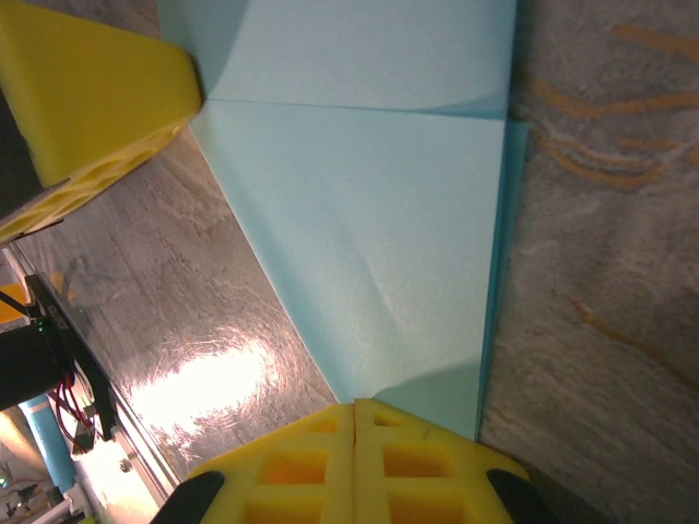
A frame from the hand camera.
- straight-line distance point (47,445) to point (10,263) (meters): 0.308
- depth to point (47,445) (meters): 0.674
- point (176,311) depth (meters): 0.163
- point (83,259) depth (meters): 0.255
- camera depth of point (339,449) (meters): 0.070
